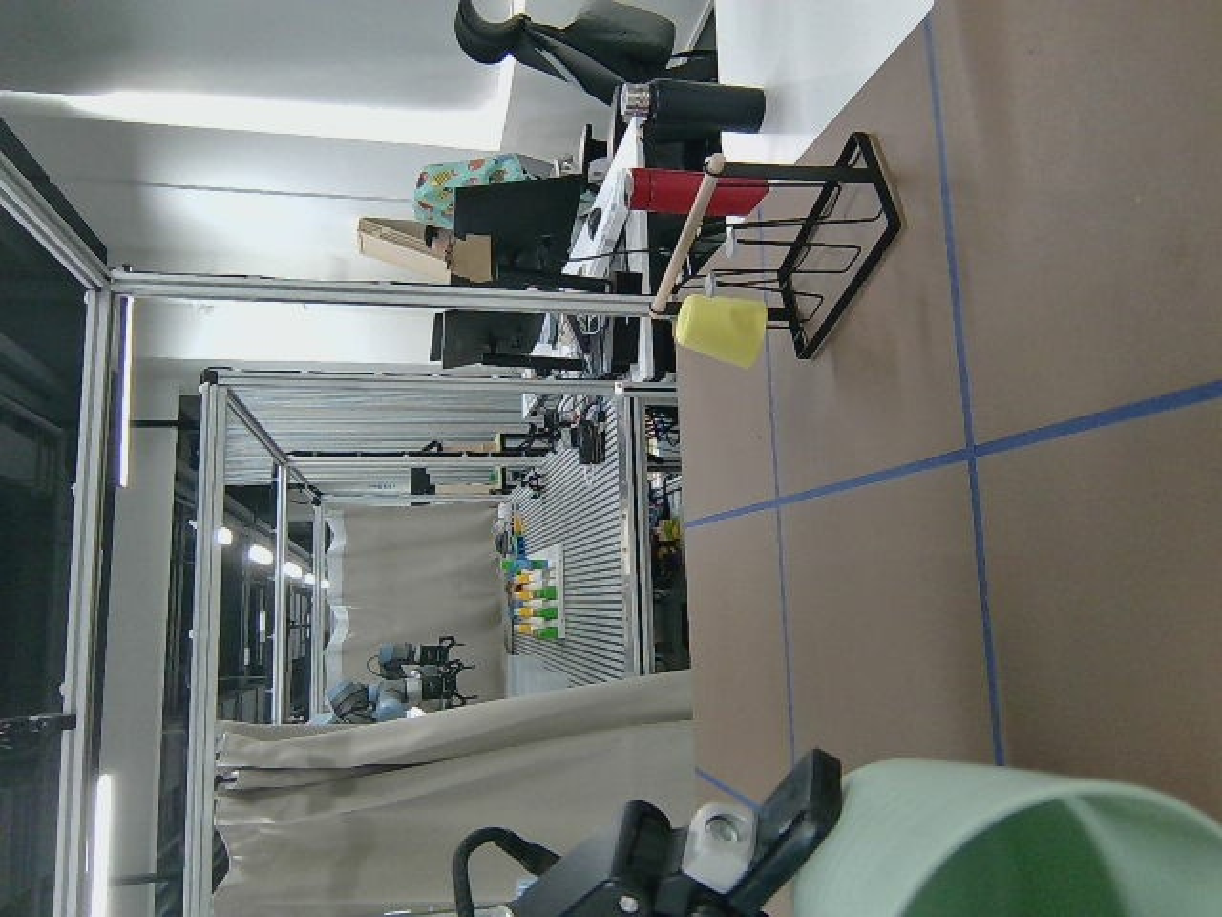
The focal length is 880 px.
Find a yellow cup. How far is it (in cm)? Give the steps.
Pixel: (718, 325)
Edges: (678, 316), (763, 337)
Span in pixels = sqrt((763 - 678)**2 + (337 - 316)**2) = 88 px
Real span ~ 9.5 cm
Distance = focal length * real span / span in pixels = 880 * 9.5 / 88 = 95.0 cm
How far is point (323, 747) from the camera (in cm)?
187.0
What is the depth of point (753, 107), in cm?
142.3
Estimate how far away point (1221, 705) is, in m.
0.506
